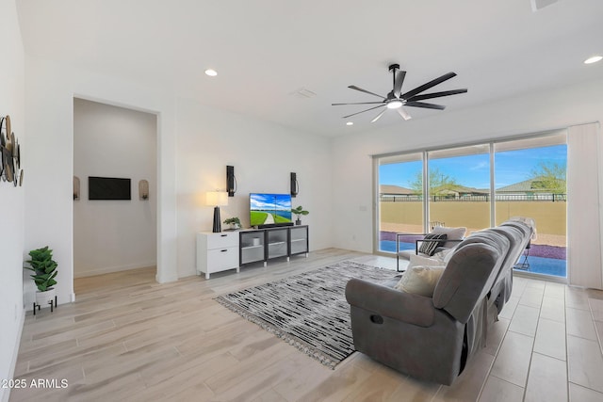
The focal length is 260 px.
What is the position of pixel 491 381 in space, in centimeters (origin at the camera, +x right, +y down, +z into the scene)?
(133, 127, 186)

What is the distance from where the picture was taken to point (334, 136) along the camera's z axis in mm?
7152

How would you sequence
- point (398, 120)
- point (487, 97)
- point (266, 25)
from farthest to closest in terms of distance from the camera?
point (398, 120) > point (487, 97) > point (266, 25)

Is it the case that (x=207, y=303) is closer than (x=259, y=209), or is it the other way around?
(x=207, y=303)

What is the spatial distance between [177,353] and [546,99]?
6044mm

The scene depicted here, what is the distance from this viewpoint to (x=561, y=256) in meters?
4.23

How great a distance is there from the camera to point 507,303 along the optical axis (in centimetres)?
331

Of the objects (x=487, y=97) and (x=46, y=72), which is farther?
(x=487, y=97)

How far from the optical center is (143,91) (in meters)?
4.00

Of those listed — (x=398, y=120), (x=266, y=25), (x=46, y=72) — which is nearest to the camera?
(x=266, y=25)

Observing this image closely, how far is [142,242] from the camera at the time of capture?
5.23 meters

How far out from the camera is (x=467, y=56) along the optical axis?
3174 millimetres

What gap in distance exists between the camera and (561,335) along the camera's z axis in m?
2.50

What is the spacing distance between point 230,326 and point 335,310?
3.87ft

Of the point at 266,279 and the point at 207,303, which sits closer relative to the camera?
the point at 207,303

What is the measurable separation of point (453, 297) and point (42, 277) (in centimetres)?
408

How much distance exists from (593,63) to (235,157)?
543cm

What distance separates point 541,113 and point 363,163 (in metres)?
3.31

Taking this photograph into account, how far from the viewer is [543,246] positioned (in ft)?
14.5

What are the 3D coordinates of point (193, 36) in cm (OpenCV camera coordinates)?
(-113, -173, 278)

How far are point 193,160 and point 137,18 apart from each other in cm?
238

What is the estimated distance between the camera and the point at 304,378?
1.91 meters

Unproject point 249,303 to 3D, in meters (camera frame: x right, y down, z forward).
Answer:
(-0.65, 1.27, 3.27)
